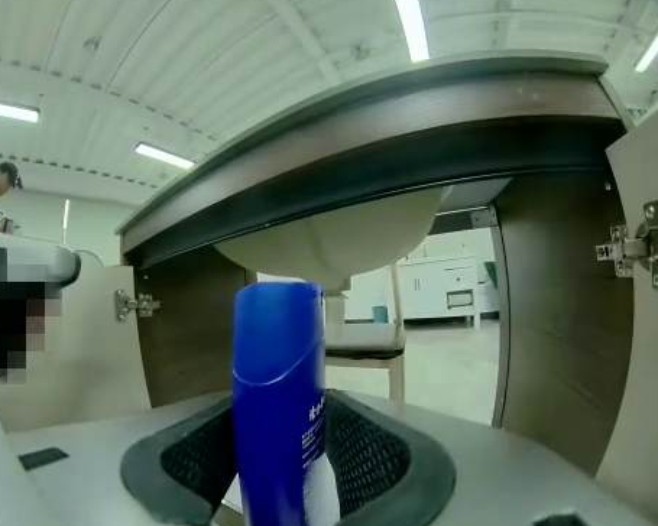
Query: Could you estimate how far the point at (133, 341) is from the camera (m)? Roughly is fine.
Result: 0.28 metres
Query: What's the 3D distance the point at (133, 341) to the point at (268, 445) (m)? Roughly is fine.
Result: 0.39 metres
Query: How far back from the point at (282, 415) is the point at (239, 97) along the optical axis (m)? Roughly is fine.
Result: 1.99 metres
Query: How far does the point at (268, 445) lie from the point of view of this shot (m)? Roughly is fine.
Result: 0.07 metres
